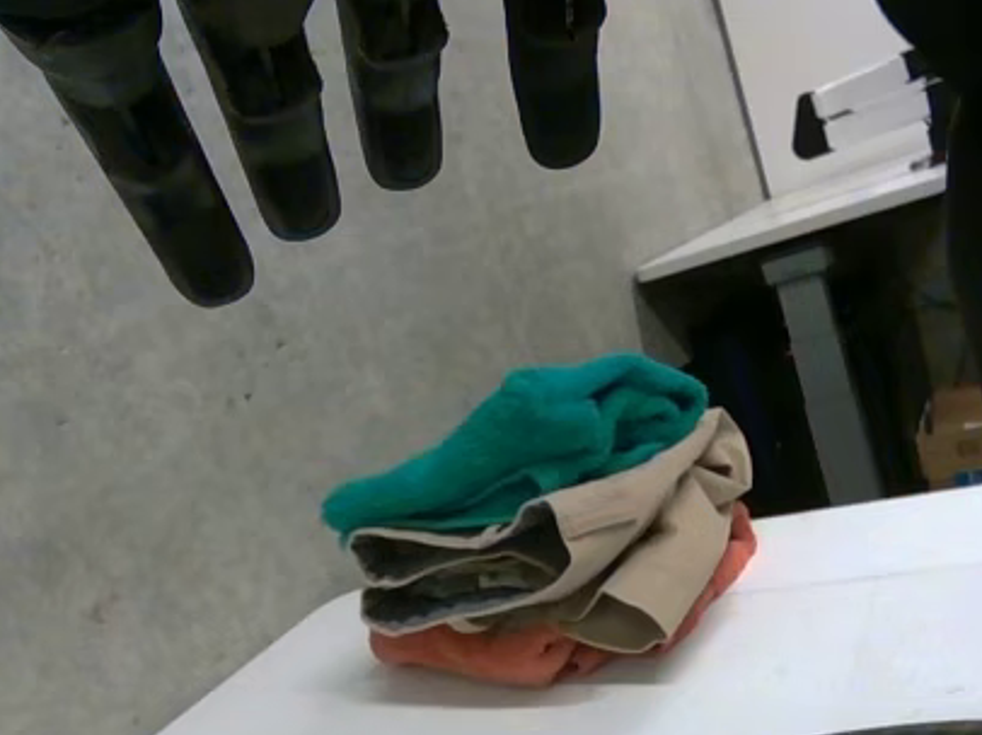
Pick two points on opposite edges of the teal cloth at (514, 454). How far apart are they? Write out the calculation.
Physical size ≈ 6.0 cm
Endpoints: (490, 398), (534, 500)
Apparent size = √((534 − 490)² + (500 − 398)²) = 111 px
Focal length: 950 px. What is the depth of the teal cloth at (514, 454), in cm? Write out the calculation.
Depth = focal length × physical size ÷ apparent size = 950 × 6.0 ÷ 111 = 51.4 cm
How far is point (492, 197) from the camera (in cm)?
133.2
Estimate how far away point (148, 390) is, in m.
0.79
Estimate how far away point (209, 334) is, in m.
0.85
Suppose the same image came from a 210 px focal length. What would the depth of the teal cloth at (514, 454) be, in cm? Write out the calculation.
Depth = focal length × physical size ÷ apparent size = 210 × 6.0 ÷ 111 = 11.4 cm
